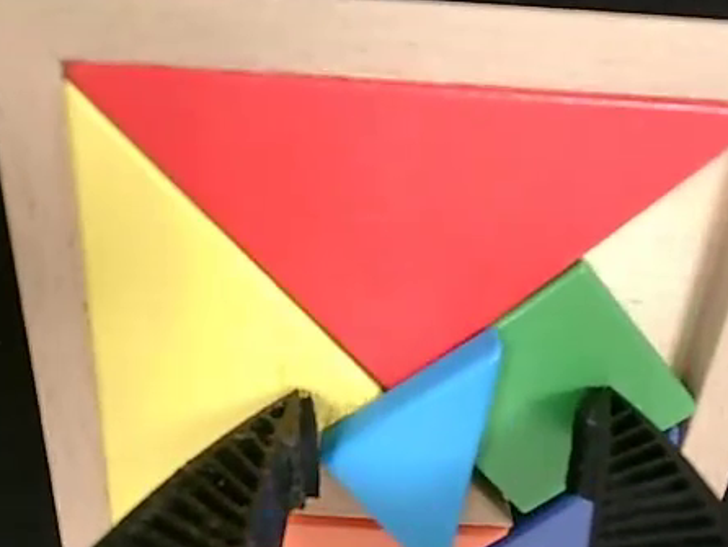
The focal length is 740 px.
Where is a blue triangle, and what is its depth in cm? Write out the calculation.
Location: (413, 451)
Endpoints: (342, 422), (476, 458)
Size in pixels = sqrt((476 - 342)**2 + (458 - 422)**2) = 139 px
Physical size ~ 2.3 cm
Depth = focal length * physical size / size in pixels = 740 * 2.3 / 139 = 12.2 cm
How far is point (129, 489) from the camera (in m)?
0.133
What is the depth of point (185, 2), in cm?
9.6
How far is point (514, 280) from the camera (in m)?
0.114
